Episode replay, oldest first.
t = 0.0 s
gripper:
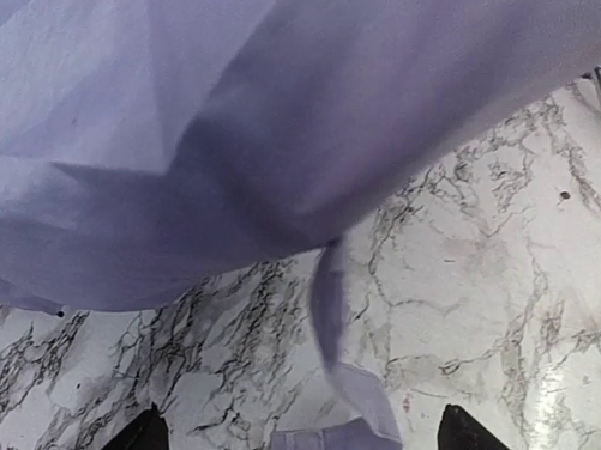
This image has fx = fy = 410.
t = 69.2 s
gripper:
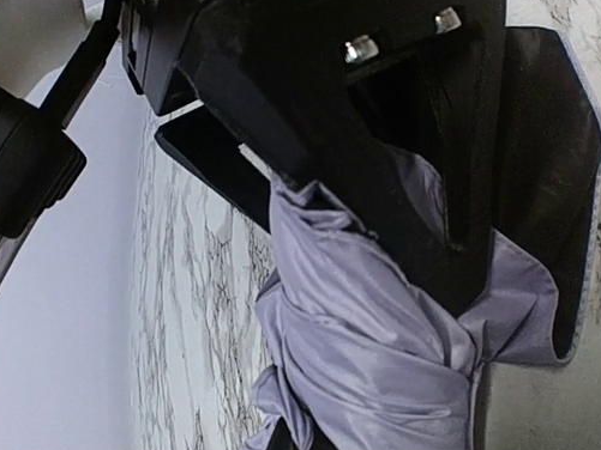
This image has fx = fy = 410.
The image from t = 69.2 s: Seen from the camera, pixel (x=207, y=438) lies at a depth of 27.8 centimeters.
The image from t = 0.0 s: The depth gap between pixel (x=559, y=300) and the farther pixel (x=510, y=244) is 4.0 centimeters.
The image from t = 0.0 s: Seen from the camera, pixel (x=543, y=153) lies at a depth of 35.3 centimeters.
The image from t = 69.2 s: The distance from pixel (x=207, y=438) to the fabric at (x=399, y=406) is 25.6 centimeters.
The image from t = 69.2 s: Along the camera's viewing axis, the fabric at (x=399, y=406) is 7.6 centimeters out.
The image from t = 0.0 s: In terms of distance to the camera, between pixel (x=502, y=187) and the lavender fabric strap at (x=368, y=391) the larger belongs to pixel (x=502, y=187).
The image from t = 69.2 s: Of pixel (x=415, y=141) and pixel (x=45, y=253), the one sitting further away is pixel (x=45, y=253).
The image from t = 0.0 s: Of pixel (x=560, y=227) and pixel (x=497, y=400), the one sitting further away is pixel (x=560, y=227).
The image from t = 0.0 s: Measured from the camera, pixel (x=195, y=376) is 24.0 centimeters away.
